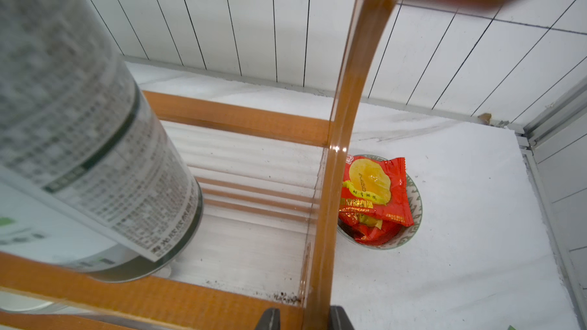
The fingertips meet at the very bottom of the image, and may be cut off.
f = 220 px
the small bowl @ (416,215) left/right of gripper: right
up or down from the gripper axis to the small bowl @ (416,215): down
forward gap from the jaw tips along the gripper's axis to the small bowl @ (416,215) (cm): 16.6
